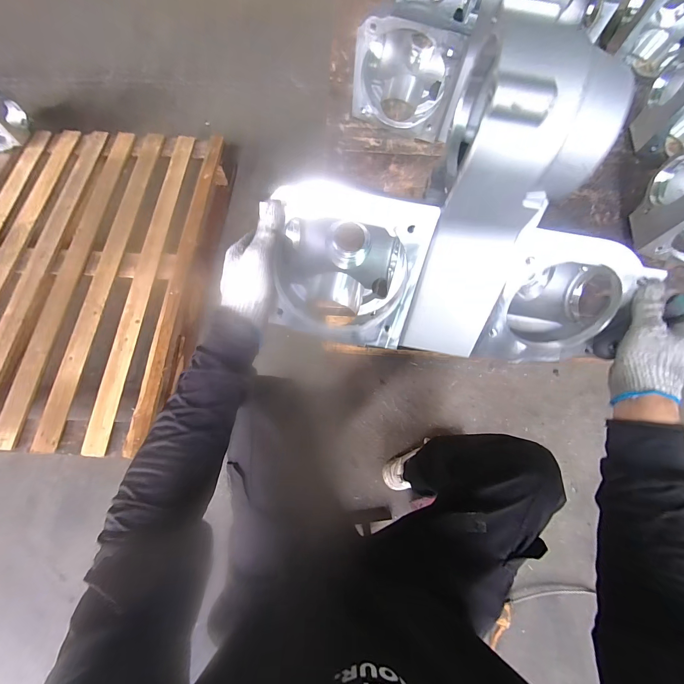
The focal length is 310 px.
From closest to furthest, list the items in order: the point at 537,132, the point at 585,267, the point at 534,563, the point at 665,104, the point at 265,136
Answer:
the point at 537,132 < the point at 585,267 < the point at 665,104 < the point at 534,563 < the point at 265,136

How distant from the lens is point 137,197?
1.051 metres

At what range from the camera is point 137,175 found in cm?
107.2

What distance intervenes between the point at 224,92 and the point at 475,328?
157.9cm

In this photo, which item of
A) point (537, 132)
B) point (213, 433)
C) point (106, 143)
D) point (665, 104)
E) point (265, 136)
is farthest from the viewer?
point (265, 136)

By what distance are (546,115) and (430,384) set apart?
806mm

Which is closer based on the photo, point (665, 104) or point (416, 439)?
point (665, 104)

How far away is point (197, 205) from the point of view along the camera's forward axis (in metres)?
1.035

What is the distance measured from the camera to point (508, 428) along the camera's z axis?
94.4 cm

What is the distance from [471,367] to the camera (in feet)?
3.203

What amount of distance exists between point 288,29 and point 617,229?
1524 mm

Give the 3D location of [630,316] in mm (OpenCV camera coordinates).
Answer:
(337, -30, 362)

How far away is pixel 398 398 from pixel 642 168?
0.782 meters

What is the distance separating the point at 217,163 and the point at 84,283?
23.02 inches

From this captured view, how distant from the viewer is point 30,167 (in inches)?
42.42

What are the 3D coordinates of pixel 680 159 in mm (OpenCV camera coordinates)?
(558, -300, 511)

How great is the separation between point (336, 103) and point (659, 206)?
678mm

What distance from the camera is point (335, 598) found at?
17.51 inches

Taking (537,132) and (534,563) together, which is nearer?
(537,132)

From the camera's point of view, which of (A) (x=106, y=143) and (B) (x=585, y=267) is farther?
(A) (x=106, y=143)

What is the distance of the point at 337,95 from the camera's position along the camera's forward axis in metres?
0.721

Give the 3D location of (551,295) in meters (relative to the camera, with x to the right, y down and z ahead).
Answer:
(0.324, -0.072, 0.479)

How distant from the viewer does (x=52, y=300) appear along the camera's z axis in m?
0.909
